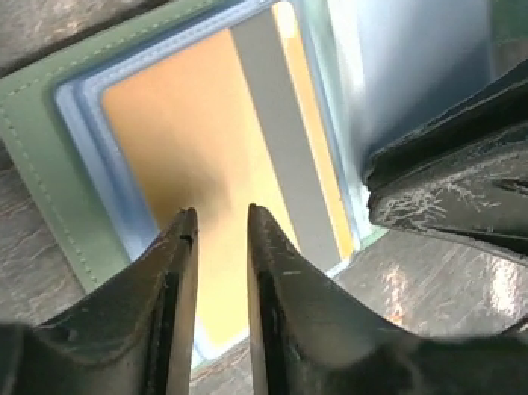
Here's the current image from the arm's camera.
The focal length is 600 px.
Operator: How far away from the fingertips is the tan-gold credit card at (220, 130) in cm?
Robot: 2.4 cm
